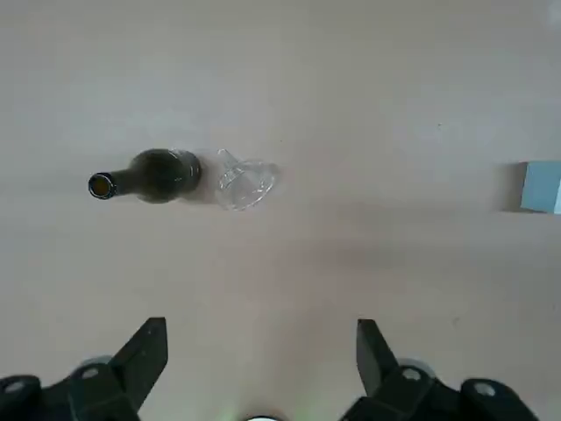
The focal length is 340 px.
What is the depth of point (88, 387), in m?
0.092
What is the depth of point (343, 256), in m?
0.674
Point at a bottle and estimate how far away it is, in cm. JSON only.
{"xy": [159, 175], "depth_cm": 48.3}
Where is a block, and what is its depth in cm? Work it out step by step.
Location: (542, 183)
Edge pixels: (540, 161), (540, 211)
Apparent size = 211 − 161 = 50 px
Actual size ≈ 9.3 cm
Distance from the camera = focal length × actual size / apparent size = 340 × 9.3 / 50 = 63.2 cm
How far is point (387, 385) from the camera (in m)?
0.093
